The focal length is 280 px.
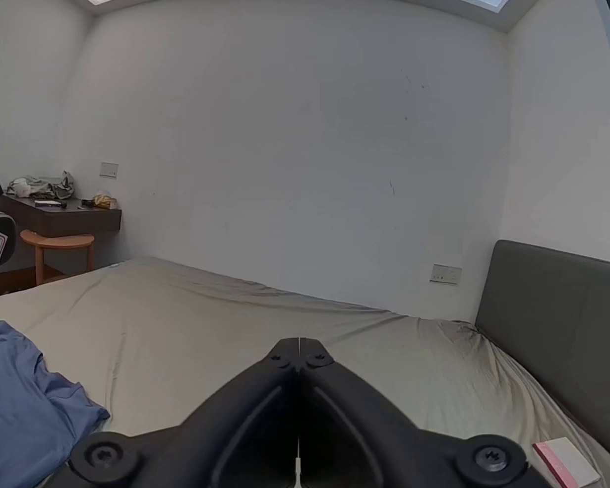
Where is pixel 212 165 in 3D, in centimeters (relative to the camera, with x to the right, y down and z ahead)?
(-52.7, -43.6, 149.1)

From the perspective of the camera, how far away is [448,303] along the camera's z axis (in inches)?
56.44

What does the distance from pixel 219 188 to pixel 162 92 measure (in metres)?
0.774

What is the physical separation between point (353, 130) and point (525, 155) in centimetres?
95.7

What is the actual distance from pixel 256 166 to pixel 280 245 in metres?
0.450

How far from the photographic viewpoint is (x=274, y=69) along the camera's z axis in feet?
4.539

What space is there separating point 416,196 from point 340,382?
1457 mm

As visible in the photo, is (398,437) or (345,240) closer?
(398,437)

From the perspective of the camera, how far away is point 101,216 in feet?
4.671

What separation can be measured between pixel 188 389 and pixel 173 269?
99.4 cm

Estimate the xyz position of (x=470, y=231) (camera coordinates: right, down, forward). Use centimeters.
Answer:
(90.6, -5.3, 137.3)

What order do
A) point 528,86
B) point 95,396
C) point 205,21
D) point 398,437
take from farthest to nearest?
point 205,21
point 528,86
point 95,396
point 398,437

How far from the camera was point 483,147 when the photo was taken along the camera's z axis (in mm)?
1307

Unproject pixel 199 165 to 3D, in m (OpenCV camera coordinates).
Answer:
(-0.606, -0.445, 1.498)

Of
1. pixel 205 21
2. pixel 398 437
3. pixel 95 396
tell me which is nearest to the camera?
pixel 398 437

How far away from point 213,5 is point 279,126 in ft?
3.491

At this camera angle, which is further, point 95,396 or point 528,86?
point 528,86

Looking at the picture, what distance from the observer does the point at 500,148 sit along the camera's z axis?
4.242 ft

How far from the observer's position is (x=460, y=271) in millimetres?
1405

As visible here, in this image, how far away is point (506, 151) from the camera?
4.227 ft

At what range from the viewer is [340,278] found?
1.485 m

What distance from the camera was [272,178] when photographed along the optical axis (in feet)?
4.793

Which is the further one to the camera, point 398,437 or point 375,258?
point 375,258
